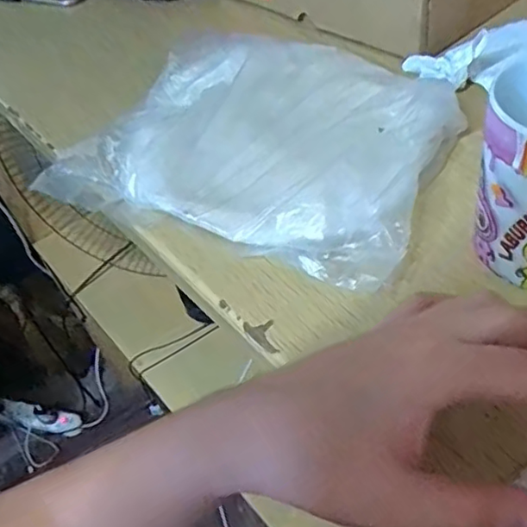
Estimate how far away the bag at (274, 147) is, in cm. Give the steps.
Opposite edges: (60, 155), (402, 260)
Real size ≈ 24.4 cm
Apparent size = √((402 - 60)² + (260 - 155)²) = 358 px
Focal length ≈ 600 px
Depth = focal length × real size / apparent size = 600 × 24.4 / 358 = 40.9 cm
